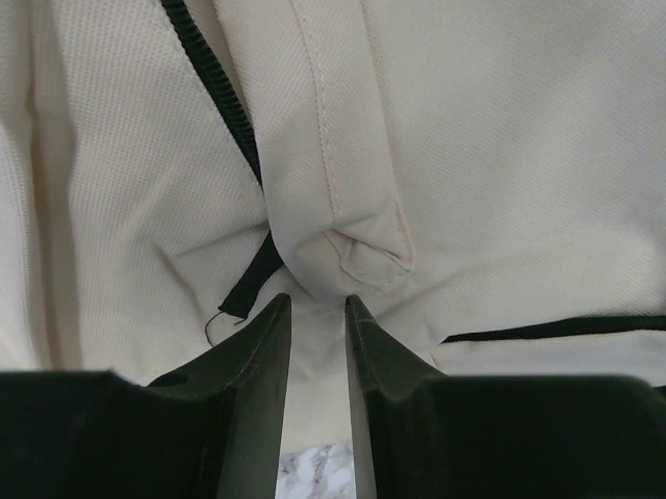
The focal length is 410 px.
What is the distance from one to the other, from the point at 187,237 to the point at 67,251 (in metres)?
0.038

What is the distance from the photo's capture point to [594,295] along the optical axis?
143mm

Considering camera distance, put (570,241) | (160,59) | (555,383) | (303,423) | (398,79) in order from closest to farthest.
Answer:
(555,383) → (160,59) → (398,79) → (570,241) → (303,423)

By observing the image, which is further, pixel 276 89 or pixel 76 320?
pixel 76 320

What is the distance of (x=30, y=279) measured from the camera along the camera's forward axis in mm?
122

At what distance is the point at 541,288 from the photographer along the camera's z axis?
14.5 cm

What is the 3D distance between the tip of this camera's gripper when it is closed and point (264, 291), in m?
0.020

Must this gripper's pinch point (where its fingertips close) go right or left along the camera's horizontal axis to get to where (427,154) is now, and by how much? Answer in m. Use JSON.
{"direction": "right", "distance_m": 0.035}

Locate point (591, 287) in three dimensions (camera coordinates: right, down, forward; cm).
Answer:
(9.0, 1.2, 14.2)

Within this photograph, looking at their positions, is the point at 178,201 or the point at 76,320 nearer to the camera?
the point at 178,201

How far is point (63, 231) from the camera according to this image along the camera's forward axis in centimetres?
12.3

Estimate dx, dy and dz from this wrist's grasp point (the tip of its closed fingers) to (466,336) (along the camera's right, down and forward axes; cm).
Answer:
(5.8, 1.4, 1.1)

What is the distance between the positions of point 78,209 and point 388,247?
0.096 m

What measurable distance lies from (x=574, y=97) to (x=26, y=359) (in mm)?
198

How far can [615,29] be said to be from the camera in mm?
111

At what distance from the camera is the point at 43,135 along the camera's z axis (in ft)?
0.349

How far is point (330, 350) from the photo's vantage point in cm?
17.2

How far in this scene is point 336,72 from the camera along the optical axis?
0.108m

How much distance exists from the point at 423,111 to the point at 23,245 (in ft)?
0.403

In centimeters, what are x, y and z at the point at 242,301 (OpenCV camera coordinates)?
(-3.4, 1.7, 15.0)

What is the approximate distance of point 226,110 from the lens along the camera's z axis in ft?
0.356

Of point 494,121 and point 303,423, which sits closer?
point 494,121

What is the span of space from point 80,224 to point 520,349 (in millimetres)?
164

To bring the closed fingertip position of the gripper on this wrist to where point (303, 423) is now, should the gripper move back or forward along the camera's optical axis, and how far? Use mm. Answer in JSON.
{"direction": "forward", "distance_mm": 49}

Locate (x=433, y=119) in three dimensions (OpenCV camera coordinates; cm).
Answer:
(3.0, -4.1, 12.4)

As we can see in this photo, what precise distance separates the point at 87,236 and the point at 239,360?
7.3cm

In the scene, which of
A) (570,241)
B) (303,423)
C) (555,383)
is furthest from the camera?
(303,423)
